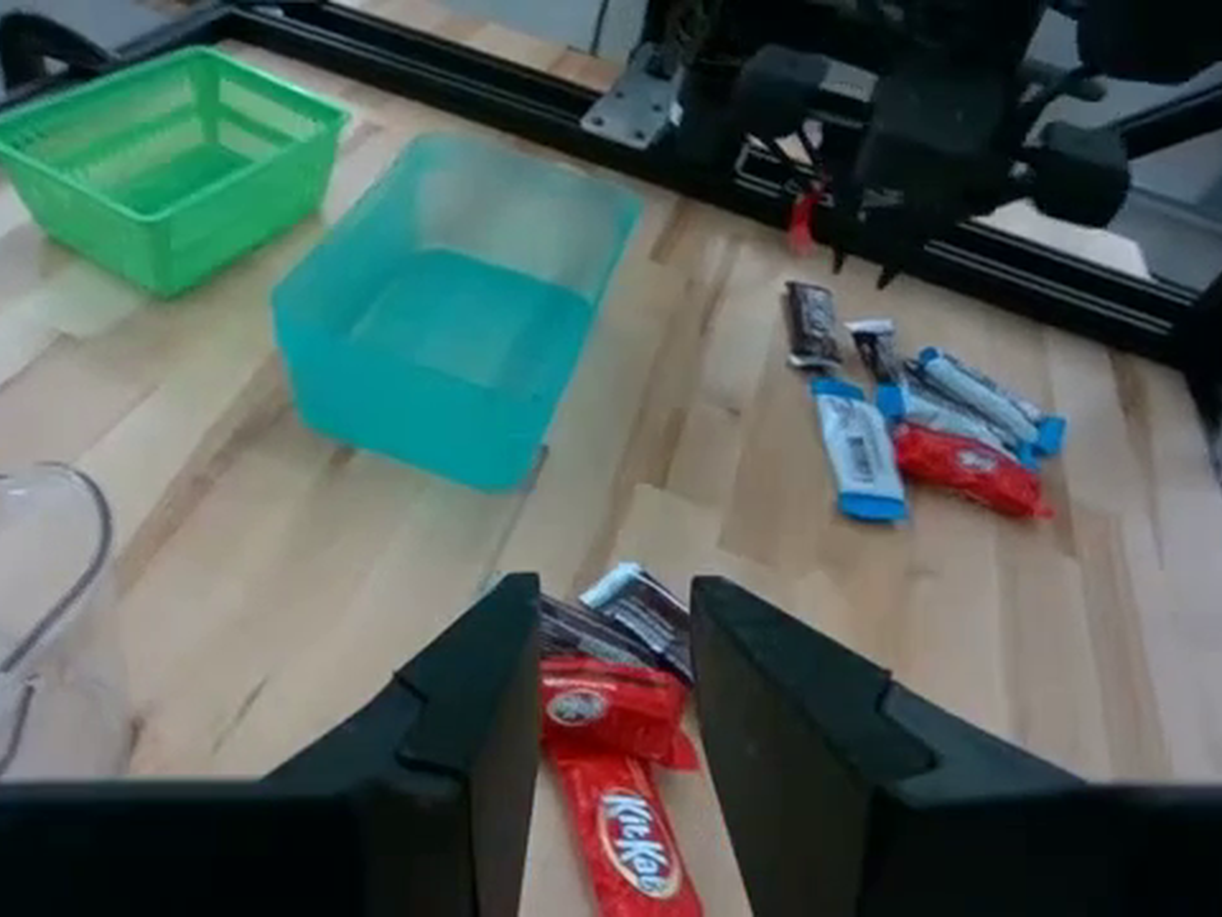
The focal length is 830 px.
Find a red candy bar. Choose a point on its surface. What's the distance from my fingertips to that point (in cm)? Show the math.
Where the fingertips would meet: at (621, 610), depth ~ 11.0 cm
Red candy bar: at (612, 762), depth ~ 28.1 cm
Forward = object depth - fingertip depth = 28.1 - 11.0 = 17.1 cm
Right of the fingertips ~ 1.3 cm
Down from the fingertips ~ 8.2 cm
Distance = sqrt(forward**2 + right**2 + down**2) = sqrt(17.1**2 + 1.3**2 + 8.2**2) = 19.0 cm
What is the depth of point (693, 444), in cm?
41.5
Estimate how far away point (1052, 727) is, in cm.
34.0
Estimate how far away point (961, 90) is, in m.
0.34
